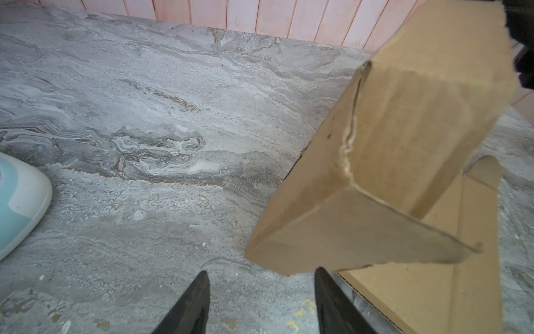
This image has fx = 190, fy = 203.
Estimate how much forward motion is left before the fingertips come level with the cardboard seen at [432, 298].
5.7 cm.

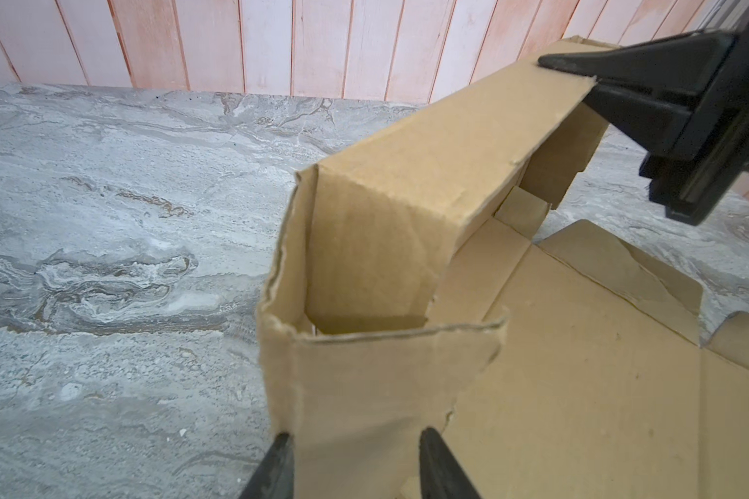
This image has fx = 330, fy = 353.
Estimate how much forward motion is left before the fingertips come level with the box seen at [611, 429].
8.8 cm.

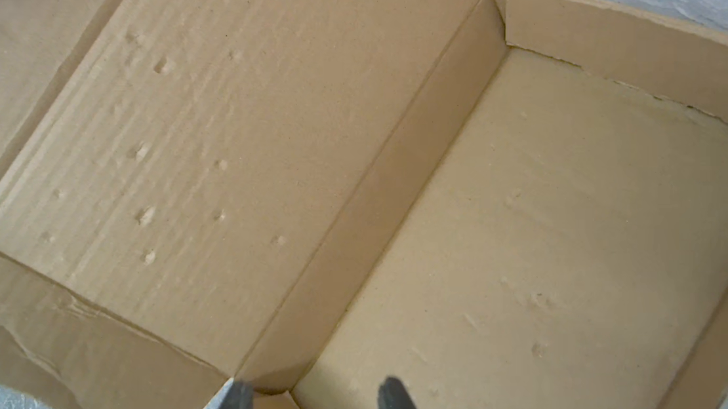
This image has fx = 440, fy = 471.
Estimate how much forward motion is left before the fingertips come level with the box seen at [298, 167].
15.7 cm.

